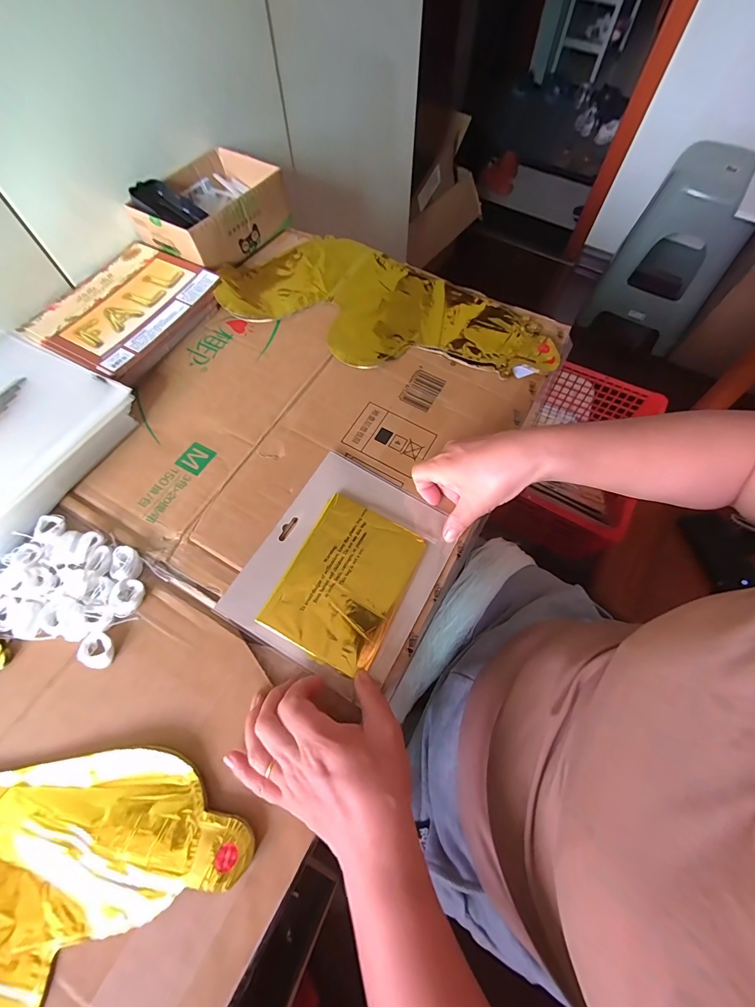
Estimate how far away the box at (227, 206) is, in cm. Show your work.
Edge pixels: (149, 244), (277, 166)
Actual size ~ 21.4 cm
Size in pixels = sqrt((277 - 149)**2 + (244 - 166)**2) = 150 px
Focal length ~ 380 px
Distance from the camera = focal length * actual size / size in pixels = 380 * 21.4 / 150 = 54.2 cm
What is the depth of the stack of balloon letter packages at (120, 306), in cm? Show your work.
Edge pixels: (23, 335), (217, 276)
Actual size ~ 26.8 cm
Size in pixels = sqrt((217 - 23)**2 + (335 - 276)**2) = 203 px
Distance from the camera = focal length * actual size / size in pixels = 380 * 26.8 / 203 = 50.2 cm
